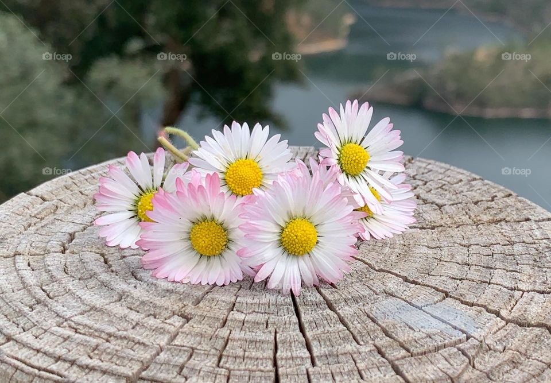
| the yellow pollen disc at (299,236) camera range (inches) | 7 |
| the bunch of daisies measured length (inches) | 3 |
| the bunch of daisies depth estimate (inches) | 7 |
